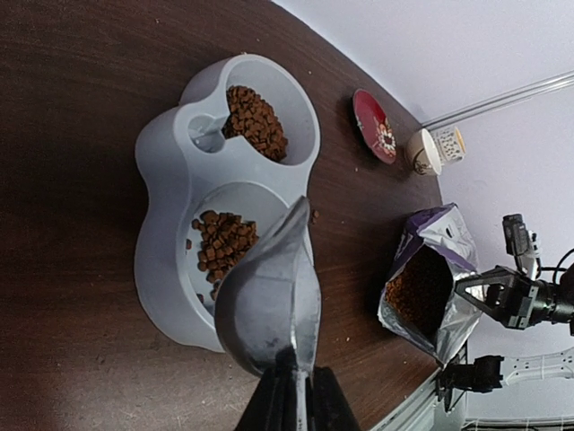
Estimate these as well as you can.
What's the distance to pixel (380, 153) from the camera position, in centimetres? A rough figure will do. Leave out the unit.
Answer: 55
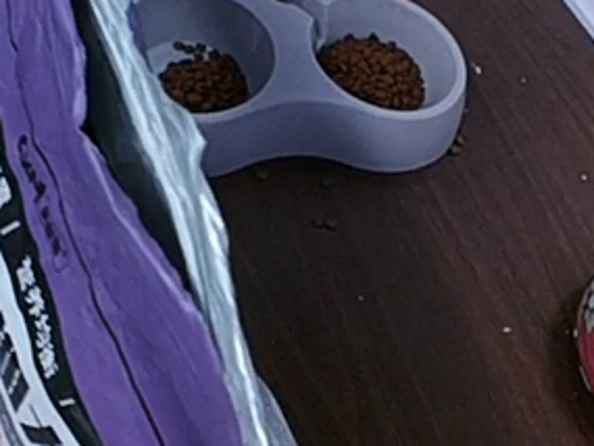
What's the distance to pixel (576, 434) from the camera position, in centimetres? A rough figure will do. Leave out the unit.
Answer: 47
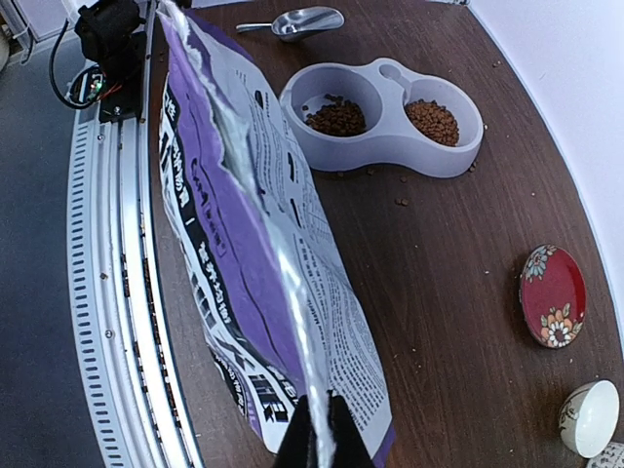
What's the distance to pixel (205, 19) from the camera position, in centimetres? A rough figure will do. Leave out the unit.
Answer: 50
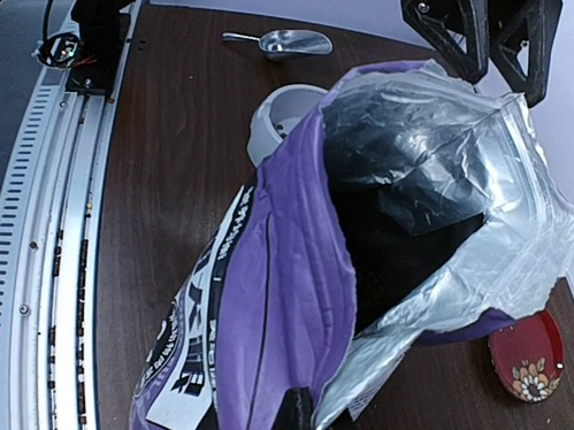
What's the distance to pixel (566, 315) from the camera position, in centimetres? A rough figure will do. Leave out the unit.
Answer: 51
